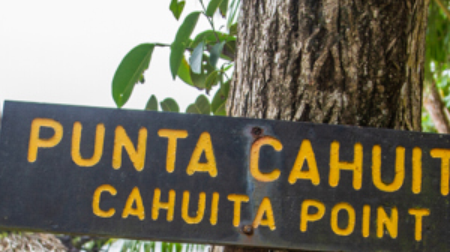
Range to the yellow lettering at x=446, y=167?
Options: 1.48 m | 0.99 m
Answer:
1.48 m
